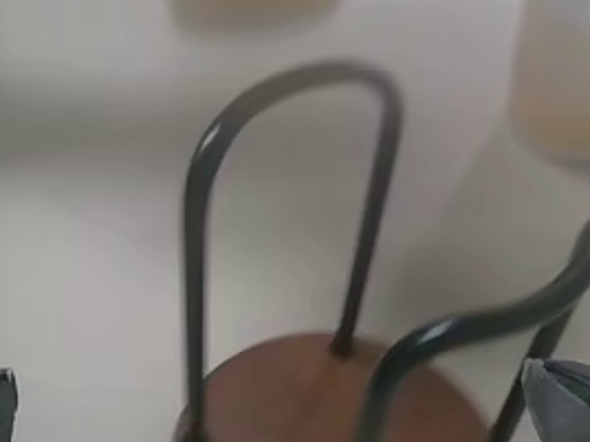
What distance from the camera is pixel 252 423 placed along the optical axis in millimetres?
276

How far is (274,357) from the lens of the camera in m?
0.296

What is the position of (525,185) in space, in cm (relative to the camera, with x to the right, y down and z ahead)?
(9.6, -1.4, 38.4)

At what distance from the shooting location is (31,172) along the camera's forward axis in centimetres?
36.4

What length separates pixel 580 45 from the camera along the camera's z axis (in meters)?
0.370

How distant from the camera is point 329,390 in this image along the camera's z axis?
289 millimetres

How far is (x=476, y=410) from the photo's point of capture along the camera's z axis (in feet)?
0.940

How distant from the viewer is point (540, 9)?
372mm

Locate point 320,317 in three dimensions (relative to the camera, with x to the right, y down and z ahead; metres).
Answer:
(0.009, 0.035, 0.315)

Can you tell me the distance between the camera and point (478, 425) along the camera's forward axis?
0.925ft

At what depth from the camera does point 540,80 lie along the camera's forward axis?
0.388 metres
